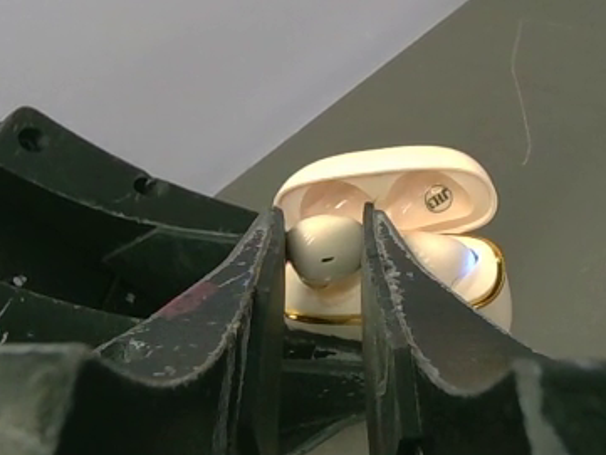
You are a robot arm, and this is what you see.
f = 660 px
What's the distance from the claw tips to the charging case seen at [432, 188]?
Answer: The charging case is 2.6cm away.
